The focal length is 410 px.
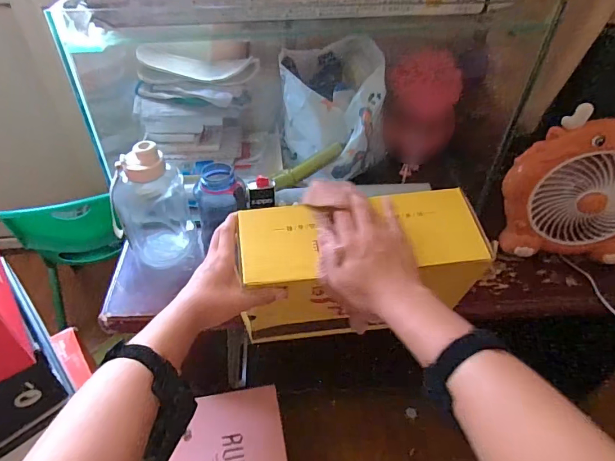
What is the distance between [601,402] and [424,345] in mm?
711

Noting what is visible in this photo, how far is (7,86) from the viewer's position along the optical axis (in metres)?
1.043

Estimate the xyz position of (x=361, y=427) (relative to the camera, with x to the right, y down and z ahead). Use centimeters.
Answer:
(11.9, 44.3, 96.7)

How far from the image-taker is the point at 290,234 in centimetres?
53.6

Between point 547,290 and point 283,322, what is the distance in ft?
1.622

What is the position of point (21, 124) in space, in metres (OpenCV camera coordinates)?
(-0.823, -0.306, 1.112)

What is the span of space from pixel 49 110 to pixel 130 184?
2.264 ft

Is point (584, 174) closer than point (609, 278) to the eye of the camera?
Yes

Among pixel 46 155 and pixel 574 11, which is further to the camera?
pixel 46 155

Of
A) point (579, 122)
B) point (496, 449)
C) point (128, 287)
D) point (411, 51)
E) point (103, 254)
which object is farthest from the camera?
point (103, 254)

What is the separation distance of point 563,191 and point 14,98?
132.2cm

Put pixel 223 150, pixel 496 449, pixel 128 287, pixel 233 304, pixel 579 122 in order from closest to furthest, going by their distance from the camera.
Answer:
pixel 496 449 → pixel 233 304 → pixel 579 122 → pixel 128 287 → pixel 223 150

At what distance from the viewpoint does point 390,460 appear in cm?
94.7

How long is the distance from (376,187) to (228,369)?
0.563 meters

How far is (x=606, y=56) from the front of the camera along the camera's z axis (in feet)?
3.122

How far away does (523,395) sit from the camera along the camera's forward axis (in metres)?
0.313

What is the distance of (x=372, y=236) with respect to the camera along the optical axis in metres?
0.495

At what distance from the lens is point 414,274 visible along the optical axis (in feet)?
1.565

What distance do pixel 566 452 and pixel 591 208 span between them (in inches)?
23.05

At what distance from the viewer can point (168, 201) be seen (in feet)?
2.426

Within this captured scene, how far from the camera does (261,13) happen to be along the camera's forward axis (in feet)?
2.005

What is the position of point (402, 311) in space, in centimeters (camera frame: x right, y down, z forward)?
(9.3, 8.0, 42.0)

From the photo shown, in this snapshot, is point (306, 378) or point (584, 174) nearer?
point (584, 174)
